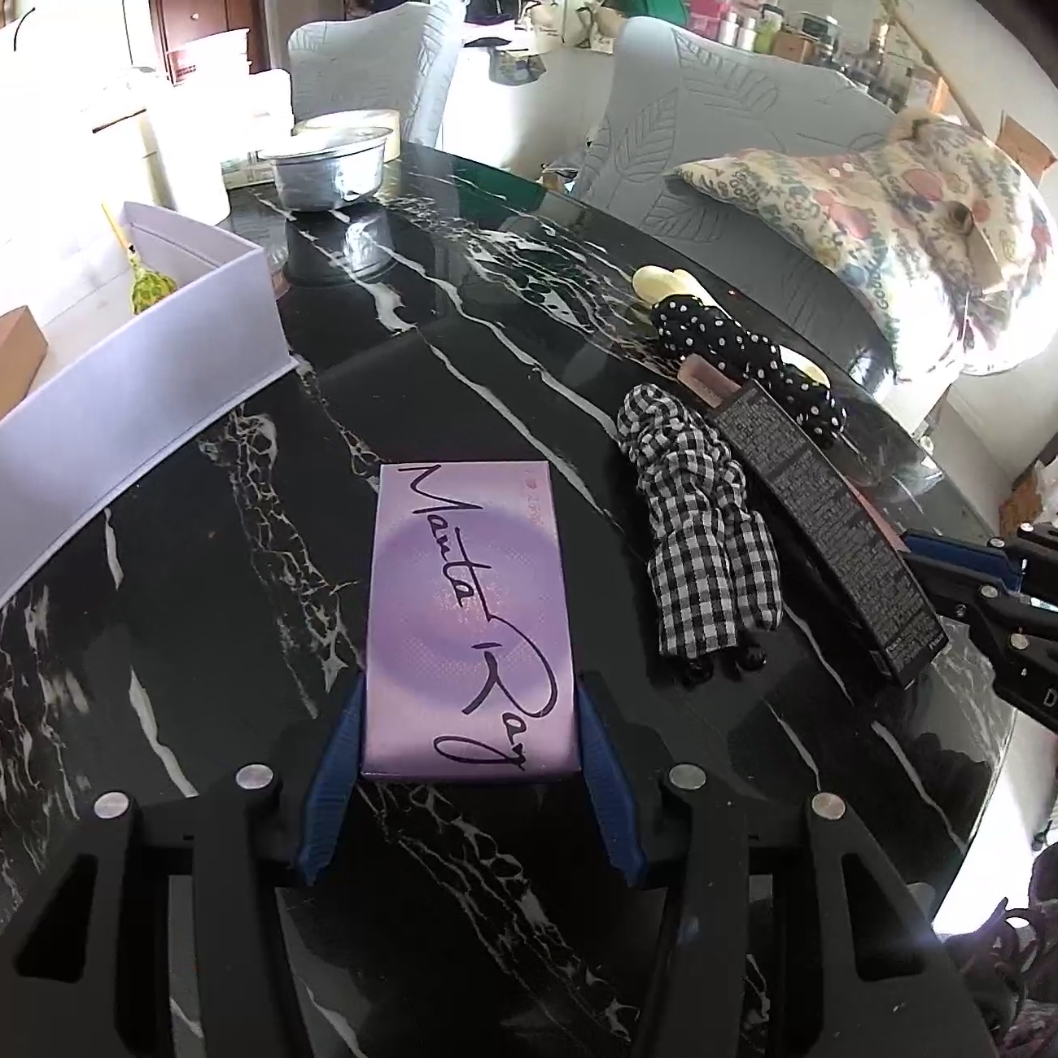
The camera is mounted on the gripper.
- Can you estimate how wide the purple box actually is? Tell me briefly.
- 1.9 inches or so.
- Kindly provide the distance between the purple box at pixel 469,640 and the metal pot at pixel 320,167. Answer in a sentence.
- My estimate is 12.3 inches.
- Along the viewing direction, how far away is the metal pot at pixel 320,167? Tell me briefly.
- 9.6 inches from the camera.
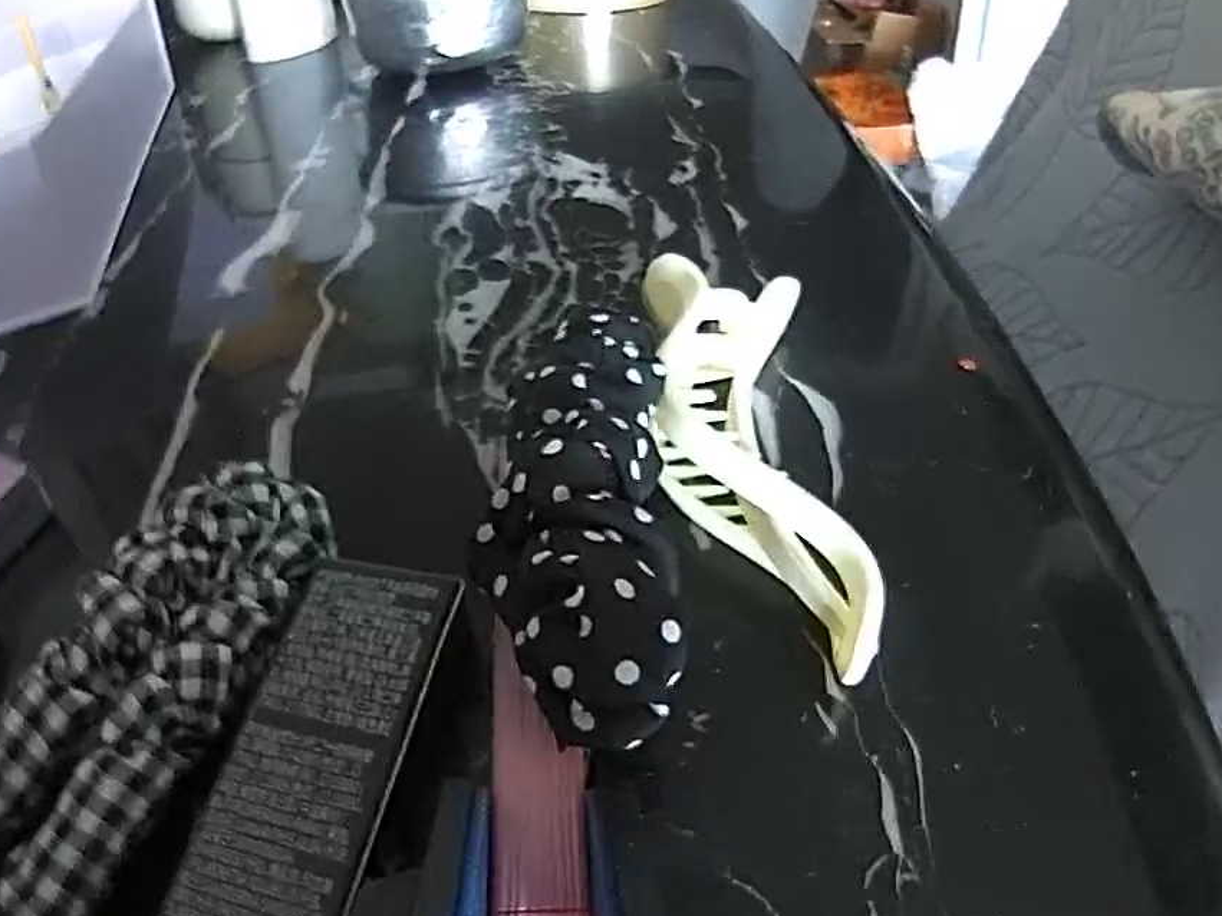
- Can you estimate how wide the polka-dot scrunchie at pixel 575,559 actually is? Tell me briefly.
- 1.1 inches or so.
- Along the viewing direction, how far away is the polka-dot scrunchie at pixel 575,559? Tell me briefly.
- 4.7 inches from the camera.
